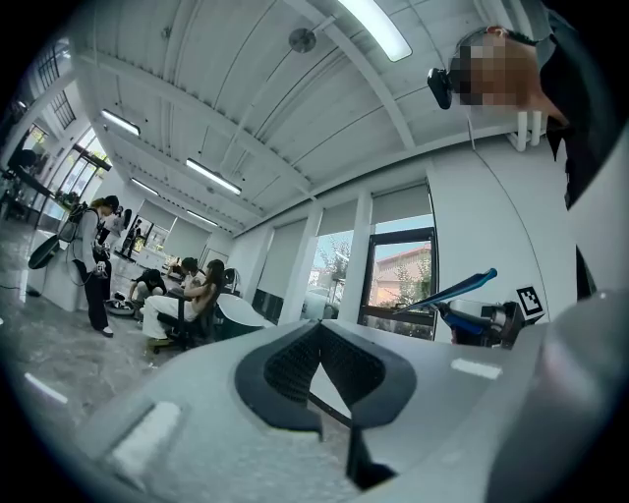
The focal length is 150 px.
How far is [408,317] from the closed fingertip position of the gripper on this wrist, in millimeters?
1423

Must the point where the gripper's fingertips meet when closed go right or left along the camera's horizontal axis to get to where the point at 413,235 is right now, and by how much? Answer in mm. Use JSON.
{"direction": "right", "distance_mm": 977}

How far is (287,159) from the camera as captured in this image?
206.9 cm

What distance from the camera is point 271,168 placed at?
6.769ft

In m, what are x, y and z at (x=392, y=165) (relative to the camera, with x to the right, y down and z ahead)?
(0.927, -1.025, 1.586)

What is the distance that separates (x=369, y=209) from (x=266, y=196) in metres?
2.30

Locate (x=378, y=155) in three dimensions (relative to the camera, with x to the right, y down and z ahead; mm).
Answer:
(790, -1199, 1661)

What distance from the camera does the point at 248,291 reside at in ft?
10.20

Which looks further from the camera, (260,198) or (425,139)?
(260,198)

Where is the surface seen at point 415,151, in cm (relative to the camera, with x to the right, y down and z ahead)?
(106.2, -105.2, 127.7)

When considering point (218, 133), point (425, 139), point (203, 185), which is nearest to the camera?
point (425, 139)

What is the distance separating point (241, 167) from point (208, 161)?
0.71 m

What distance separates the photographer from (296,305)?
6.398ft

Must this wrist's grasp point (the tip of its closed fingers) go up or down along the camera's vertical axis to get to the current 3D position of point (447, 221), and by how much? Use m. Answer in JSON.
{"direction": "up", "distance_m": 0.269}

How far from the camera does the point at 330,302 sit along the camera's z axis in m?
2.04

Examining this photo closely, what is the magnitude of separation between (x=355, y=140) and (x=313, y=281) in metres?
2.09

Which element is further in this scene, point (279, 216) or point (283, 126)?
point (279, 216)

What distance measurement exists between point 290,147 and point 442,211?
2.01 metres

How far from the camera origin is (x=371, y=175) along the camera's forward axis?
1.79 m

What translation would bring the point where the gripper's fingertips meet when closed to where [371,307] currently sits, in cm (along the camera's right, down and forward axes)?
(54.9, 56.8, 130.4)

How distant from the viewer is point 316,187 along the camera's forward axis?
2.31 m

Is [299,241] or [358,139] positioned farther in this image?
[299,241]

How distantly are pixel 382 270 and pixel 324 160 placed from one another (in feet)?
5.58

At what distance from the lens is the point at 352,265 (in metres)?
1.49

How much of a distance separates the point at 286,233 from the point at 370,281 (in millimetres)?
2208

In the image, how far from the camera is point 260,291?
309.0 cm

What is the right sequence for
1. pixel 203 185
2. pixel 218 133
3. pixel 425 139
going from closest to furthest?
pixel 425 139 → pixel 218 133 → pixel 203 185
